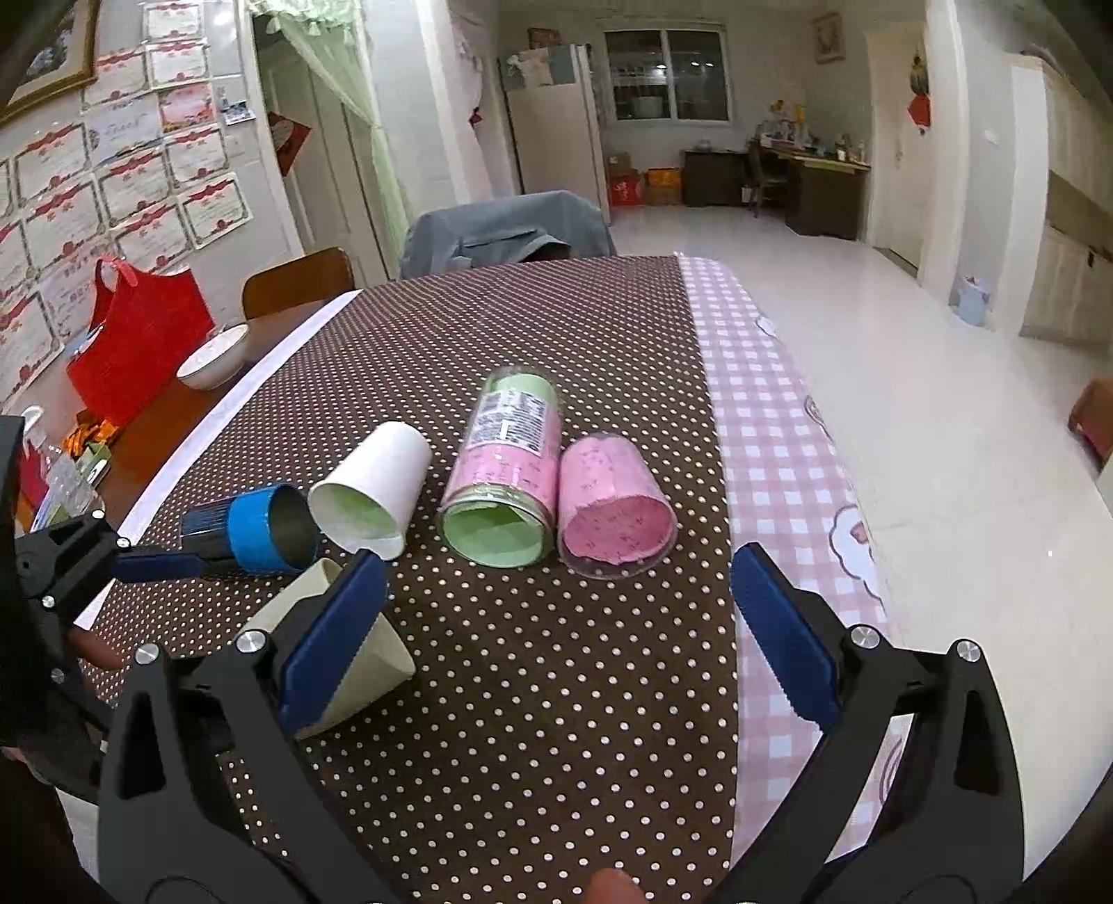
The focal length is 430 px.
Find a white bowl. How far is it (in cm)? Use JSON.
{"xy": [222, 356], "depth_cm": 55.6}
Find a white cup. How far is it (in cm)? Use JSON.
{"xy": [361, 506], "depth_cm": 27.5}
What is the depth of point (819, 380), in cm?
153.6
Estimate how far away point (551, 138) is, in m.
3.14
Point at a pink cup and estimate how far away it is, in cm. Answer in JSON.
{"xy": [616, 519], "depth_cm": 22.2}
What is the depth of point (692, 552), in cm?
24.6
